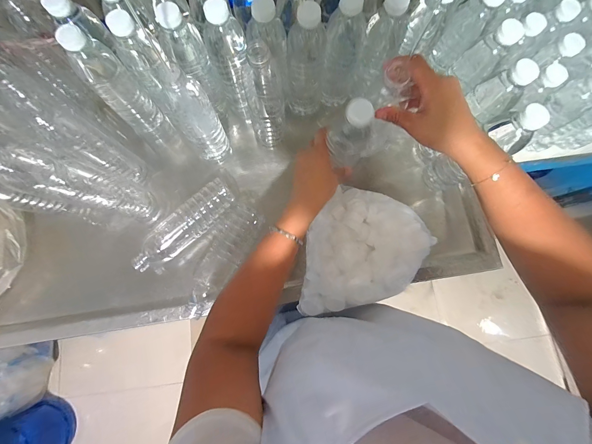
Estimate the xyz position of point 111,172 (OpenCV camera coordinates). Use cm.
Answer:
(-30.7, -8.2, 44.9)

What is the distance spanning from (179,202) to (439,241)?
1.625 feet

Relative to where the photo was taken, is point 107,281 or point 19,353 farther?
point 19,353

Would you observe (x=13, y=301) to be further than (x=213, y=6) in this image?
Yes

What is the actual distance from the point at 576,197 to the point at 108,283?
169.2 cm

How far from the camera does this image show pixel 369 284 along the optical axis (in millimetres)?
409

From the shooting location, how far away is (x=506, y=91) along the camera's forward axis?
37.2 cm

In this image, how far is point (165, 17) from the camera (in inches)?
13.80

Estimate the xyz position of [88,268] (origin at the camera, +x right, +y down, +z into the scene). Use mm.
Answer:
(-400, 91, 522)

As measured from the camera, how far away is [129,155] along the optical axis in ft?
1.622

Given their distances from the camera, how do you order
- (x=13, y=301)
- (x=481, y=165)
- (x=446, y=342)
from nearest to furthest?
(x=446, y=342) → (x=481, y=165) → (x=13, y=301)

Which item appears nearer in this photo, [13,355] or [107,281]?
[107,281]

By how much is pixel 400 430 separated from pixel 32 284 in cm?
64.7

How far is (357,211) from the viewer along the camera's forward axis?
44.0cm

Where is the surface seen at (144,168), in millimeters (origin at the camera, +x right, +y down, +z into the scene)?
(-296, -104, 528)

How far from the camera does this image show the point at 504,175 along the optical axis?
30.2cm

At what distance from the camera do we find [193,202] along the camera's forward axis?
1.606 ft

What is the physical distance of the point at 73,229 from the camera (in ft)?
1.659

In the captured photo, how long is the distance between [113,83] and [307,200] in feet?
1.151

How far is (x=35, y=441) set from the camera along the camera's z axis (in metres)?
1.076

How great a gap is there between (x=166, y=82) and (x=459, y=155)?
36.7cm

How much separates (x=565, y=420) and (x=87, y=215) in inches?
26.54

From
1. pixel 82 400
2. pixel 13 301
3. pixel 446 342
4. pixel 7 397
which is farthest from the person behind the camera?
pixel 82 400
